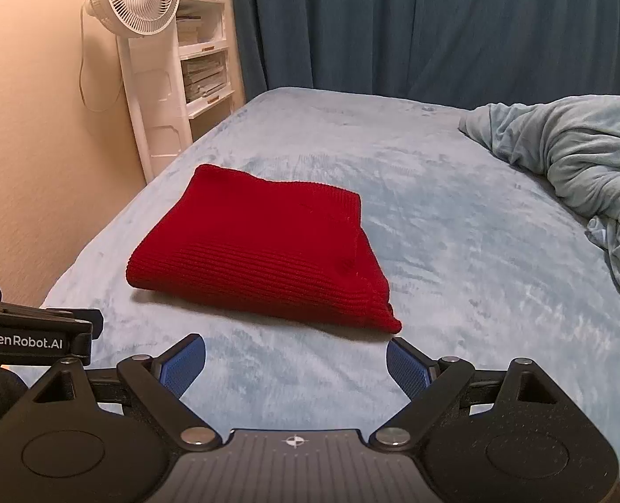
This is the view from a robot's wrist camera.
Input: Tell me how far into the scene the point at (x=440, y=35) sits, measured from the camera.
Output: Looks like 1.108 m.
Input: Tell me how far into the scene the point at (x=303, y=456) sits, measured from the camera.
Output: Looks like 0.051 m.
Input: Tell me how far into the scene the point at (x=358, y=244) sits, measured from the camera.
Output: Looks like 0.440 m.
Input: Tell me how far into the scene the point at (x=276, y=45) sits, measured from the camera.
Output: Looks like 1.263 m.
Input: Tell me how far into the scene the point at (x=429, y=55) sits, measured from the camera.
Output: Looks like 1.190 m.
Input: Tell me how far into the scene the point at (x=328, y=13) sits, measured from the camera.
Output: Looks like 1.138 m.
